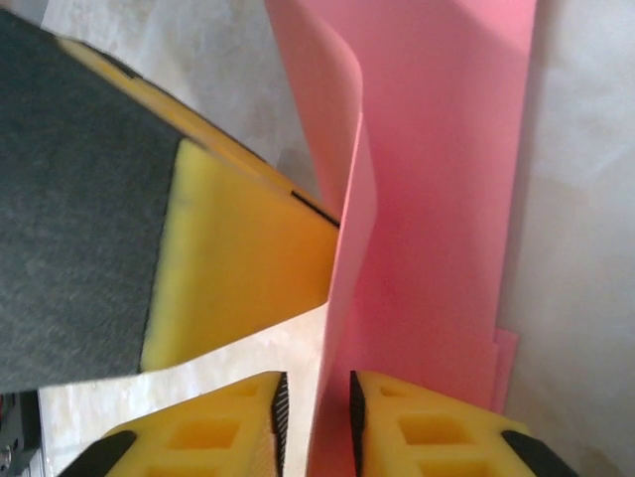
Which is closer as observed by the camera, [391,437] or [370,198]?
[391,437]

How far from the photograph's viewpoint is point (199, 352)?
0.061 meters

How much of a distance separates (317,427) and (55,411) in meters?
0.242

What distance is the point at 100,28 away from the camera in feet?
0.872

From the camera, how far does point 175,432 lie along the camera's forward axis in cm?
6.6

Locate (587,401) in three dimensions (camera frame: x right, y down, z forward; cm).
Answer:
(4.9, 2.9, 7.0)

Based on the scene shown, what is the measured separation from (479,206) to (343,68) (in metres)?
0.059

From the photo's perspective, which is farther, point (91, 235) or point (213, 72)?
point (213, 72)

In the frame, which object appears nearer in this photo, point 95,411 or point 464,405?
point 464,405

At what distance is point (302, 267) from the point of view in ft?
0.233

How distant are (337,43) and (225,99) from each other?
58 millimetres

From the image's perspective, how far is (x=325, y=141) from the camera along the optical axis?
0.384 ft

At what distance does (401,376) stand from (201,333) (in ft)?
0.171

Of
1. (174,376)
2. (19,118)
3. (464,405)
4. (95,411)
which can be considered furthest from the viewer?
(95,411)

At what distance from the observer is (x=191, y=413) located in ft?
0.231

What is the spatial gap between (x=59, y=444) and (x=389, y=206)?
26.4 centimetres

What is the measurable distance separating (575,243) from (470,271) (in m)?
0.021

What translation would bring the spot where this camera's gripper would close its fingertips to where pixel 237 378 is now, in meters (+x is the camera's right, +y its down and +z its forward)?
(-0.028, 0.011, 0.041)

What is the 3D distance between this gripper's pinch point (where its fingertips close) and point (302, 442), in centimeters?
3.0

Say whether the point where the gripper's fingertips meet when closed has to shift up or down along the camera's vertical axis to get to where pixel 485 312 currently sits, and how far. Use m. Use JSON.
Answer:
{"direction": "up", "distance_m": 0.021}

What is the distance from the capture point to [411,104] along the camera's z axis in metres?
0.098

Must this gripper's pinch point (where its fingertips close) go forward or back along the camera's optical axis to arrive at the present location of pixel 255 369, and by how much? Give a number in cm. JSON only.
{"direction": "forward", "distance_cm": 3.5}

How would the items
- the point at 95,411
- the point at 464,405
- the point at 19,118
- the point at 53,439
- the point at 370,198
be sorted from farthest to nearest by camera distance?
the point at 53,439, the point at 95,411, the point at 370,198, the point at 464,405, the point at 19,118

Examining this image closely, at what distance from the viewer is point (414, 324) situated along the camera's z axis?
0.299ft

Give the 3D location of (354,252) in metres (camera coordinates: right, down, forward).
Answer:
(0.008, 0.002, 0.089)

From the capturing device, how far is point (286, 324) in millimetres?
121

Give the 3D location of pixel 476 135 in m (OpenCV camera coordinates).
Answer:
(0.036, -0.024, 0.088)
